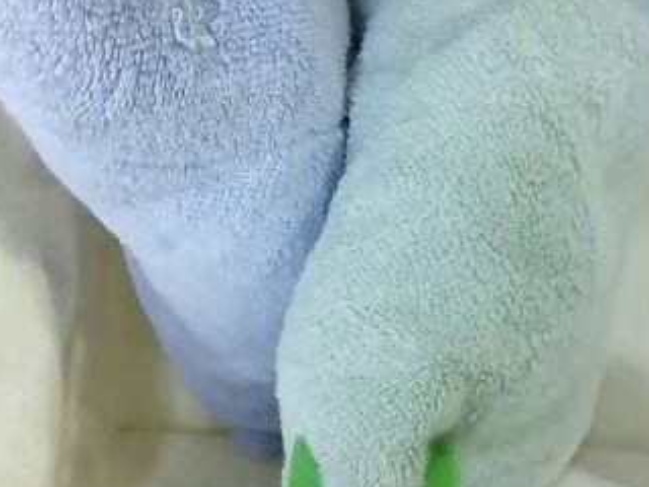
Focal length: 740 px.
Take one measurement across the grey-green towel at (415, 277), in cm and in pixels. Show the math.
Physical size ≈ 6.5 cm
Edge pixels: (308, 259), (610, 311)
Size in the image = √((610 - 308)² + (311 - 259)²) = 306 px
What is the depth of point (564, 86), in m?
0.14
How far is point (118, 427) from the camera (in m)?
0.28
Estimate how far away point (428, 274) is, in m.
0.13
